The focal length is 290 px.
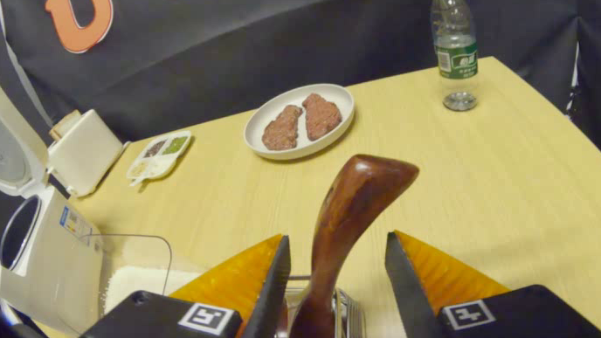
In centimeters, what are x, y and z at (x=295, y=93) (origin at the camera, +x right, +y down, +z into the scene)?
(-1.2, -17.6, 55.7)

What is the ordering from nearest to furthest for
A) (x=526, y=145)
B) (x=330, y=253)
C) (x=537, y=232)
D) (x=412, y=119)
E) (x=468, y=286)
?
1. (x=468, y=286)
2. (x=330, y=253)
3. (x=537, y=232)
4. (x=526, y=145)
5. (x=412, y=119)

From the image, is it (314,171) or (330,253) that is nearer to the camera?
(330,253)

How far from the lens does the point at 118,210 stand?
19.91 inches

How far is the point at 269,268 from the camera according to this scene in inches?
4.72

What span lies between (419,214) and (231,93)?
23.57 inches

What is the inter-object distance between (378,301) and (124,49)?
0.88 m

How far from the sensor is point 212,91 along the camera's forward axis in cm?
70.4

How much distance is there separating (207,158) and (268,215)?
24.0 cm

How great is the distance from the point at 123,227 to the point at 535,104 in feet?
2.46

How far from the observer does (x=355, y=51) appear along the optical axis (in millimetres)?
598

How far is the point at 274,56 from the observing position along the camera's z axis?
62.7 centimetres

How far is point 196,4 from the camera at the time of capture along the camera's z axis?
0.55 meters

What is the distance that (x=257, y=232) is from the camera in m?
0.35

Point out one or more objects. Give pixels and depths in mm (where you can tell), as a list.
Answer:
- desk (514,193): 239 mm
- water bottle (453,40)
- small divided dish (160,155): 594 mm
- wooden spoon (343,237): 122 mm
- white plate (299,120): 514 mm

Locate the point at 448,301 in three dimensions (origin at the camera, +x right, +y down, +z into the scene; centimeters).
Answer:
(5.0, 5.7, 8.0)

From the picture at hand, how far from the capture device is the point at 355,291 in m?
0.24

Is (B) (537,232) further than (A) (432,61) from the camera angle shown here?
No
